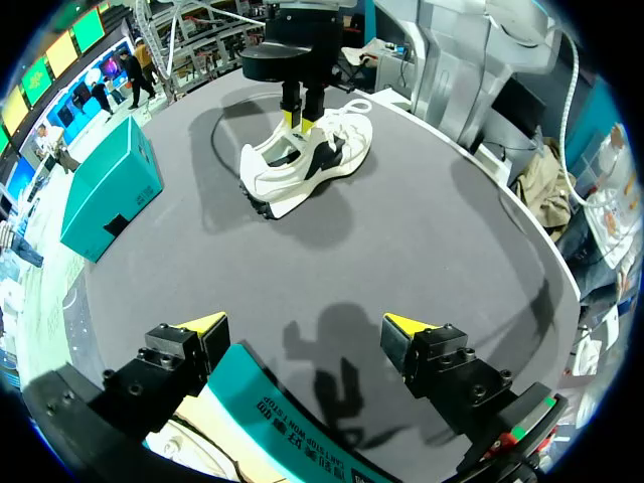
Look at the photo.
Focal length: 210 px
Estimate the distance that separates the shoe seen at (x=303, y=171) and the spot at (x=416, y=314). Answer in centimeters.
Just about 26.8 centimeters.

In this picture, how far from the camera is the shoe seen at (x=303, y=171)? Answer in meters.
About 0.305 meters from the camera.

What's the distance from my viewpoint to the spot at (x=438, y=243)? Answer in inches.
12.5 inches.

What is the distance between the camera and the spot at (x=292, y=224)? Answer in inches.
13.5 inches from the camera.

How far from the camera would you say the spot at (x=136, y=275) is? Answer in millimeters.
About 317 millimeters from the camera.

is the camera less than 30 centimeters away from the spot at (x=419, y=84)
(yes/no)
no

